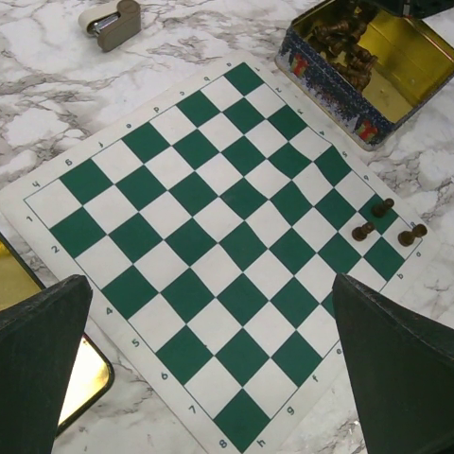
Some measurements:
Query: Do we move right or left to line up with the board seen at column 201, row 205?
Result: Left, no doubt.
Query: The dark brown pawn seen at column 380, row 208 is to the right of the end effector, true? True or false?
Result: True.
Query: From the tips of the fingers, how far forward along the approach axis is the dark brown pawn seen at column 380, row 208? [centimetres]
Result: 22.2 centimetres forward.
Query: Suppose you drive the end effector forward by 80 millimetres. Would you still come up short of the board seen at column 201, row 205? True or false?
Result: True.
